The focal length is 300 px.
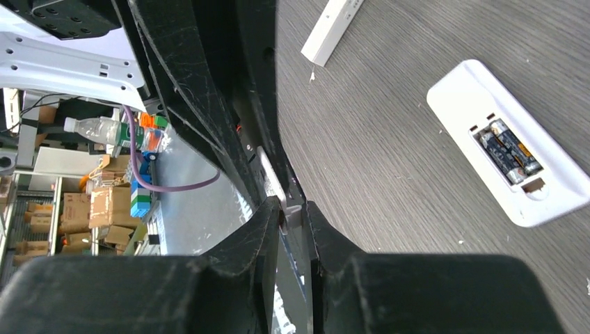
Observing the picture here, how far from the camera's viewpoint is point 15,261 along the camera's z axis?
323.9 cm

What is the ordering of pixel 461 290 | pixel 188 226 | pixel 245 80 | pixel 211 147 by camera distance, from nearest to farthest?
pixel 461 290
pixel 245 80
pixel 211 147
pixel 188 226

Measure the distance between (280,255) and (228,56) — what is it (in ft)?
1.017

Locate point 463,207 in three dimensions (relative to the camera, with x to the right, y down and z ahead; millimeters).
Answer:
(136, 32, 244)

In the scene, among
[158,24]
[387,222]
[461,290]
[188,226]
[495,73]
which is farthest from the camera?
[188,226]

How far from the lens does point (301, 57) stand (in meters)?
0.430

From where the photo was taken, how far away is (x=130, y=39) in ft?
0.492

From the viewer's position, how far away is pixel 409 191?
0.925ft

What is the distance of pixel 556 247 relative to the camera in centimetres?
19.8

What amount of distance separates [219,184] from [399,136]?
0.375m

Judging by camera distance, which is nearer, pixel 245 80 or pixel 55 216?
pixel 245 80

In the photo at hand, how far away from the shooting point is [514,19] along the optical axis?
232 mm

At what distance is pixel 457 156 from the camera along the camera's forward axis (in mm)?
252

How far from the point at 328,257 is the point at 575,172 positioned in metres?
0.198

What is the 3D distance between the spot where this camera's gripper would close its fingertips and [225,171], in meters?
0.057

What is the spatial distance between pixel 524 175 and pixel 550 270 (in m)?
0.066

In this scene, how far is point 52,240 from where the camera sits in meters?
3.372

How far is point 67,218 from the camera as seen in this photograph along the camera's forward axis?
3.503m

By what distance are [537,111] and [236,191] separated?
16.55 inches

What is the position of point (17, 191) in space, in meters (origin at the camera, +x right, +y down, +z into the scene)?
(-3.293, 0.270, 3.516)

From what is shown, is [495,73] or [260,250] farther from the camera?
[495,73]

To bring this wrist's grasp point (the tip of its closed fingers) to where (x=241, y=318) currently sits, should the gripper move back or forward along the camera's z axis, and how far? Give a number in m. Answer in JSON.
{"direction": "back", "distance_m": 0.090}

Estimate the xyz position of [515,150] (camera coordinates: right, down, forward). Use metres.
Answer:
(0.151, -0.012, 0.206)

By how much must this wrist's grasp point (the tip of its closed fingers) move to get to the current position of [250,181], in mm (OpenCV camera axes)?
(-23, -9, 18)

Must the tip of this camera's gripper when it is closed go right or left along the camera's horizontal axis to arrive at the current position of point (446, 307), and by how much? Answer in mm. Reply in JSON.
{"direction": "right", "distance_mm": 19}

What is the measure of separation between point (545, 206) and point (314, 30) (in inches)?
11.87

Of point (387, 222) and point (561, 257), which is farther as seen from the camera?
point (387, 222)
